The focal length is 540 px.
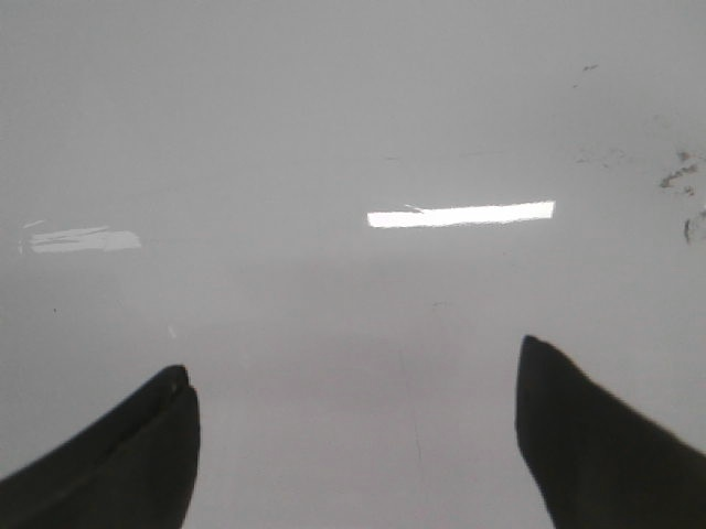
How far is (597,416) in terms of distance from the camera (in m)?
0.086

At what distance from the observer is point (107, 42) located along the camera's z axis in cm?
38.8

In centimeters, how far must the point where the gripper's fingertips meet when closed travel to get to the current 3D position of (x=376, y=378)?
26.1

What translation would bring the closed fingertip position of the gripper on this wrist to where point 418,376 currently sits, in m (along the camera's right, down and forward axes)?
(0.044, 0.052, 0.251)

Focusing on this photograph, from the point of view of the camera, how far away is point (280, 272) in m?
0.378

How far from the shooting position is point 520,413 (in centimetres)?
11.6

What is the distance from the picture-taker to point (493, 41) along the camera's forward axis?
360mm

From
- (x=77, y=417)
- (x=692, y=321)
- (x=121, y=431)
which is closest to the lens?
(x=121, y=431)

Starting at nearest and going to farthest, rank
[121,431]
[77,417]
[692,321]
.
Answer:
[121,431], [692,321], [77,417]

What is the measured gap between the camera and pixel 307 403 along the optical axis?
1.235 ft

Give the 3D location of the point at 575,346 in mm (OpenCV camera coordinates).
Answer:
(147, 62, 355)

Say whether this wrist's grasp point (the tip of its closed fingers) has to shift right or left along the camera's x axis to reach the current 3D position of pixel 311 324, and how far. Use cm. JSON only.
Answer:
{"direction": "left", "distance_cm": 2.9}

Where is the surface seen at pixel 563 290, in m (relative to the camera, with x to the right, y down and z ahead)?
(0.139, 0.025, 0.356)

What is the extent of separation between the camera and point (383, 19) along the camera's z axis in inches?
14.45

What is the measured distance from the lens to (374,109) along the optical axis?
1.212ft

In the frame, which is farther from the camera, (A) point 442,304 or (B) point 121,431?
(A) point 442,304

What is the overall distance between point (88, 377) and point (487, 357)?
282 millimetres

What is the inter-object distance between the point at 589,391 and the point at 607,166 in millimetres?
298

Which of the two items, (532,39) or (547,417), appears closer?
(547,417)

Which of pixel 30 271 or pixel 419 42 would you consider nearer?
pixel 419 42

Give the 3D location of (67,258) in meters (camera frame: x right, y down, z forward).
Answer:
(-0.204, 0.005, 0.396)

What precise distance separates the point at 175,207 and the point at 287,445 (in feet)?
0.605

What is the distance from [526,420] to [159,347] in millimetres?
328

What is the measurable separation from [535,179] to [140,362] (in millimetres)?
301

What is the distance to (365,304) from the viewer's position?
1.219ft

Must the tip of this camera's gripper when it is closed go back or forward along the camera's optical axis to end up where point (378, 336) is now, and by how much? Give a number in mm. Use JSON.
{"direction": "forward", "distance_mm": 254}

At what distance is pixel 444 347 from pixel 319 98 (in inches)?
7.46
